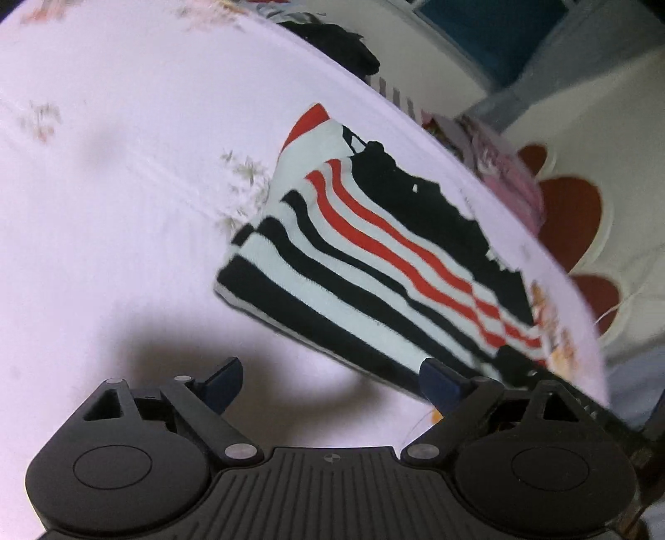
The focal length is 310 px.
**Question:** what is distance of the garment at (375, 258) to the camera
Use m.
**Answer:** About 0.250 meters from the camera.

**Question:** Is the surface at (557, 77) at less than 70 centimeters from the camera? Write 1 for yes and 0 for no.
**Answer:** 0

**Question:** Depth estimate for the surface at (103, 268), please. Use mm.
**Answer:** The camera is 132 millimeters from the surface at (103, 268).

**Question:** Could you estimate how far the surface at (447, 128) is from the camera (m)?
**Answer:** Roughly 1.207 meters from the viewpoint.

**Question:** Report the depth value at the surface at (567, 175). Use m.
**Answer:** 1.250 meters or so.

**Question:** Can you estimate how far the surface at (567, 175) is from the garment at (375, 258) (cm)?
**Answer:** It comes to 169.7 centimeters.

